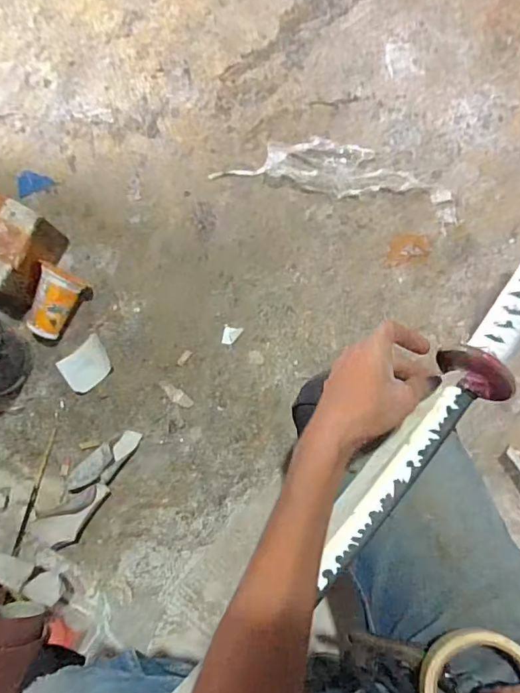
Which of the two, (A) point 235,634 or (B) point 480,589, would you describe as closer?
(A) point 235,634

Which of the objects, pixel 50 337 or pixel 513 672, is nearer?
pixel 513 672

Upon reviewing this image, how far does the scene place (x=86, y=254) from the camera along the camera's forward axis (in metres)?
0.786

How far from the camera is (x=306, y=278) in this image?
764 mm

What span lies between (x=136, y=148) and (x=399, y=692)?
0.804 m

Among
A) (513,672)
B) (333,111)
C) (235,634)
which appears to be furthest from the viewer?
(333,111)

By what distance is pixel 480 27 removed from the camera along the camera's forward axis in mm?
844

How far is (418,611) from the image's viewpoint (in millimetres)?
397

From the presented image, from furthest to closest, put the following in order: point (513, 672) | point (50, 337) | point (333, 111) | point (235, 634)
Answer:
point (333, 111), point (50, 337), point (513, 672), point (235, 634)

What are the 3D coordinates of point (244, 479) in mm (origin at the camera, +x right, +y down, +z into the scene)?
(-22, 204, 707)

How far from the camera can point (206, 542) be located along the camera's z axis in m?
0.691

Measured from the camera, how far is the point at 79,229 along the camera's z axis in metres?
0.801

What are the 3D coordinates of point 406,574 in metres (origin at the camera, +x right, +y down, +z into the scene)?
(0.132, 0.207, 0.405)

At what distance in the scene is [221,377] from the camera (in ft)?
2.415

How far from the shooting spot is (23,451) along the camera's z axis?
2.401ft

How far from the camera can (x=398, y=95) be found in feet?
2.698

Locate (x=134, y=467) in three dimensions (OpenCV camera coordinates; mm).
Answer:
(-184, 187, 715)

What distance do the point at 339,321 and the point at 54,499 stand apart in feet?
1.633

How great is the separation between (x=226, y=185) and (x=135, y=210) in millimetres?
145

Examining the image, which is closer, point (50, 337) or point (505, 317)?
point (505, 317)

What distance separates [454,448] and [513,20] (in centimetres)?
76.0

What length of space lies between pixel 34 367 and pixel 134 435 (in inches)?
7.17

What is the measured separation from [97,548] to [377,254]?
1.992 feet
